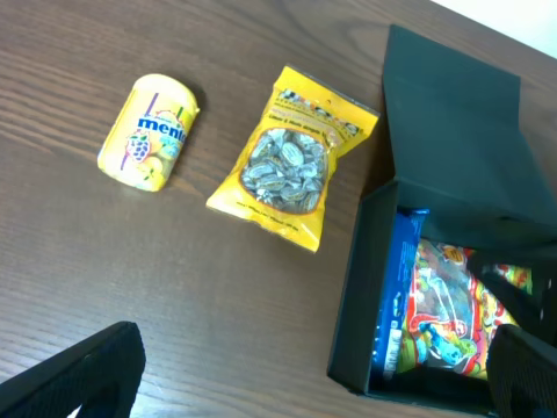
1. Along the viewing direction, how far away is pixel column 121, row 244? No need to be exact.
35 centimeters.
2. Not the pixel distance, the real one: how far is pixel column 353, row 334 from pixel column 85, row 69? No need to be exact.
35 centimeters.
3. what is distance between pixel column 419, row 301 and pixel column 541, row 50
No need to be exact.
43 centimeters.
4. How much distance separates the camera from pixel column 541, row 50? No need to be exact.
51 centimeters.
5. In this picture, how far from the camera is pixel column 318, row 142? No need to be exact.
36 centimeters.
